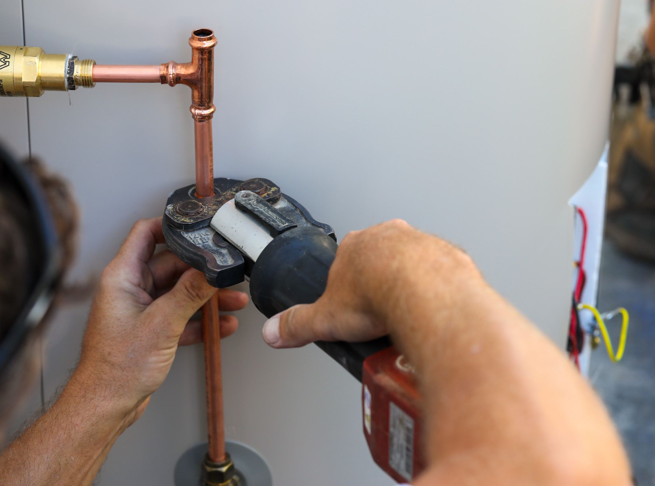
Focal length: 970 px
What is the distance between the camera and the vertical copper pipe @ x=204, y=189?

Roughly 754 millimetres.

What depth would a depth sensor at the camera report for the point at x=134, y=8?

Somewhere near 711 millimetres.

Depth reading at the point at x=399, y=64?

Estimated at 752 millimetres.

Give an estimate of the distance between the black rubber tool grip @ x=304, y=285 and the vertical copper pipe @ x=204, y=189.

Around 136 millimetres, point to point.

